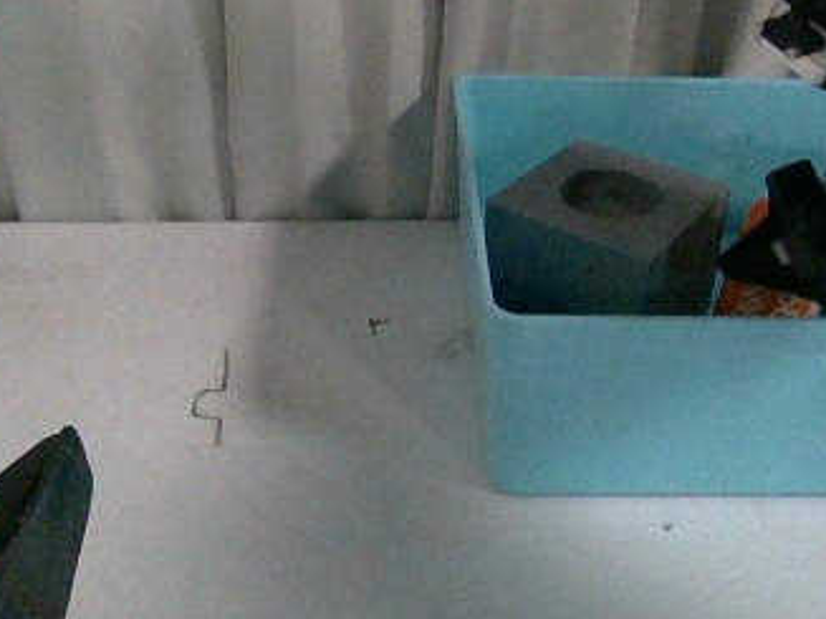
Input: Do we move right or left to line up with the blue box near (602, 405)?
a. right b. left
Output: a.
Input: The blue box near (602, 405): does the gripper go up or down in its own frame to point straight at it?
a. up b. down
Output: b.
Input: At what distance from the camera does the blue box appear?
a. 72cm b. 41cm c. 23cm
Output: b.
